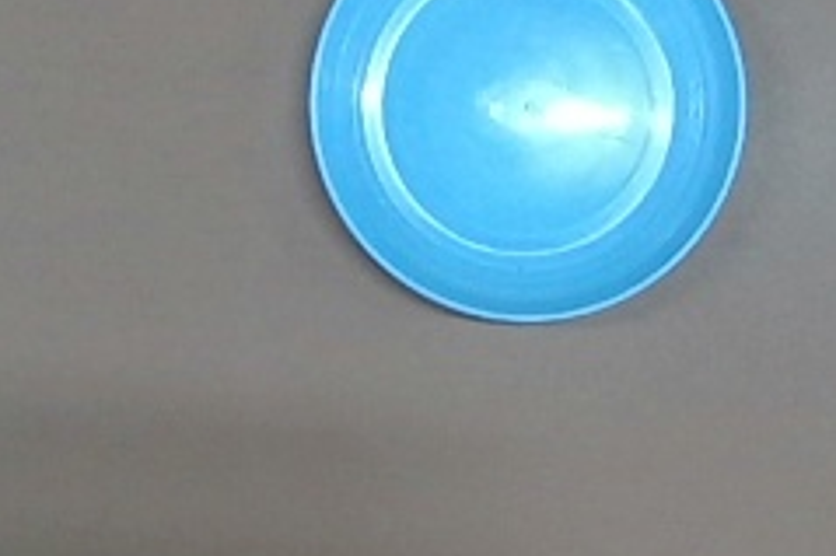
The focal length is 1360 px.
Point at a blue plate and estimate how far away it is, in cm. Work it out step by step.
Location: (526, 75)
Opposite edges: (313, 103), (743, 103)
Span in the image = 743 - 313 = 430 px
True span ≈ 19.6 cm
Depth = focal length × true span / span in the image = 1360 × 19.6 / 430 = 62.0 cm
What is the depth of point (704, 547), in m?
0.641
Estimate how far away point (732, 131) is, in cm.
61.6
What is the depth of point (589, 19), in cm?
63.1
